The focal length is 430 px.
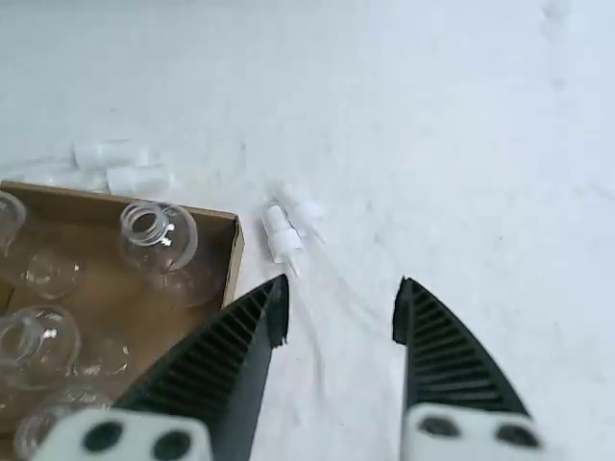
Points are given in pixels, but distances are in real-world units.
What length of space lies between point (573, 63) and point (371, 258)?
0.28 m

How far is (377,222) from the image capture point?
13.02 inches

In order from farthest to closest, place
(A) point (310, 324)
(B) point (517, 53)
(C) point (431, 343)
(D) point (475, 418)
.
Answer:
(B) point (517, 53) > (A) point (310, 324) > (C) point (431, 343) > (D) point (475, 418)

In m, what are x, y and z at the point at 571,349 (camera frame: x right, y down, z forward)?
(0.179, 0.083, 0.306)

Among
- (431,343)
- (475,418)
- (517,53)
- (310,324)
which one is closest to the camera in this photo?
(475,418)

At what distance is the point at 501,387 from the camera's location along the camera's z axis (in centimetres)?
8.5

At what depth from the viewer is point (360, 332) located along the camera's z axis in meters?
0.30

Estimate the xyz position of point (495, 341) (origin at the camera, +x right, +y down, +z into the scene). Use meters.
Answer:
(0.125, 0.077, 0.304)

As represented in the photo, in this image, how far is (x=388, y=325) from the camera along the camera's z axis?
0.30 meters

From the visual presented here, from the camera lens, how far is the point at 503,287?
319mm

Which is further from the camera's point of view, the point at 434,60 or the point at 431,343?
the point at 434,60

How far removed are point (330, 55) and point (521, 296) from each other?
0.26 meters

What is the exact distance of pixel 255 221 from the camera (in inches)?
12.78

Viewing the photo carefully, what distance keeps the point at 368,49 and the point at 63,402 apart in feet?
1.19

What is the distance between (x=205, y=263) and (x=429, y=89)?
0.24 metres

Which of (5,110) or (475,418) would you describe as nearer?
(475,418)

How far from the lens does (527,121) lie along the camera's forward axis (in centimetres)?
37.8

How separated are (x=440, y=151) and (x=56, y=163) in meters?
0.30

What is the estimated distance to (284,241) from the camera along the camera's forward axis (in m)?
0.31

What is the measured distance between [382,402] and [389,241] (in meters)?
0.11

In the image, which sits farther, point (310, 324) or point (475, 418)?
point (310, 324)

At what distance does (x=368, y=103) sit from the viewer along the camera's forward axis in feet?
1.22

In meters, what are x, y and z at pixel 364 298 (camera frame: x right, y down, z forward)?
(0.034, 0.048, 0.308)
